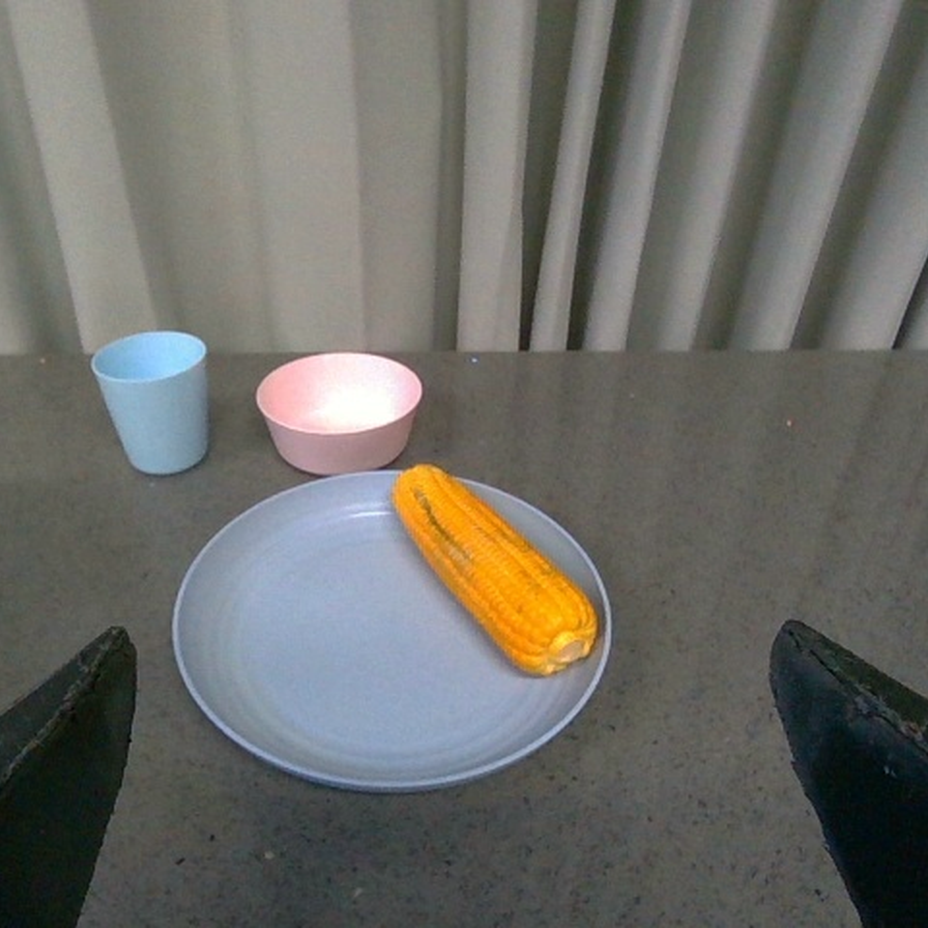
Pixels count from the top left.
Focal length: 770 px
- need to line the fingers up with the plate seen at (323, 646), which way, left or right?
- Left, no doubt.
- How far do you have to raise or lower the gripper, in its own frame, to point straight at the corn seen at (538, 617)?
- Move 18 cm down.
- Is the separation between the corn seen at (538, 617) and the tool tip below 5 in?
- No.
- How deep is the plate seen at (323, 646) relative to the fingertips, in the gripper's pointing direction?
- Looks like 23 cm.
